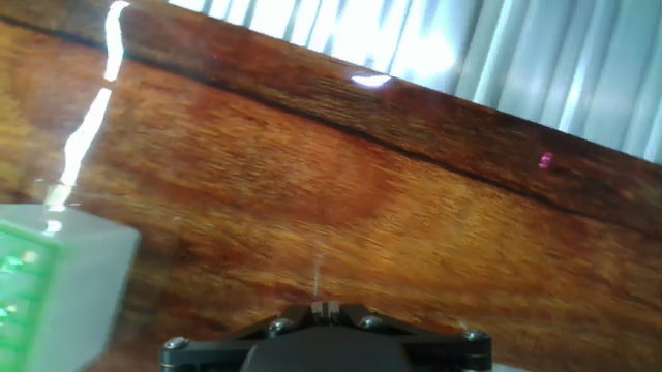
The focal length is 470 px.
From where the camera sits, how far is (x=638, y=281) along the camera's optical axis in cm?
41.6

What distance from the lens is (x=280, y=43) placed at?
1.421 feet

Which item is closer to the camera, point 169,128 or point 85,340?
point 85,340

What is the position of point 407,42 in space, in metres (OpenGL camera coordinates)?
(0.067, 0.128, -0.430)

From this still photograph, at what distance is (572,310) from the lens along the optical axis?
0.417 m

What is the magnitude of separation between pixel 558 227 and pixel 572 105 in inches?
4.36

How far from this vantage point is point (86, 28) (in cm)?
43.9

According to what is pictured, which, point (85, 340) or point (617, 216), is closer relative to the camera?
point (85, 340)

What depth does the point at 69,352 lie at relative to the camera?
0.374 metres

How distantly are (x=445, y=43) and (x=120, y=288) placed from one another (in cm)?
36.9

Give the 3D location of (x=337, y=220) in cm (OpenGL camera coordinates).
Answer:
(0.3, -3.6, -42.7)

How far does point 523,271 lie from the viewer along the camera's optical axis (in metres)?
0.420

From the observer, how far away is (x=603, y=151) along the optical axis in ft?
1.379

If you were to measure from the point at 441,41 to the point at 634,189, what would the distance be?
0.713 feet

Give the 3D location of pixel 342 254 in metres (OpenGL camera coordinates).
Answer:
(0.008, -0.067, -0.426)

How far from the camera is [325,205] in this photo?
1.402 feet

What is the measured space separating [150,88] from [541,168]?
365 mm

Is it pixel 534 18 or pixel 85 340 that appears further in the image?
pixel 534 18

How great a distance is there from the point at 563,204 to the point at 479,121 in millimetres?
105

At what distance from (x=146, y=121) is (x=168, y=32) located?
85mm

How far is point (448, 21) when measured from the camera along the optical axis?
43.0cm
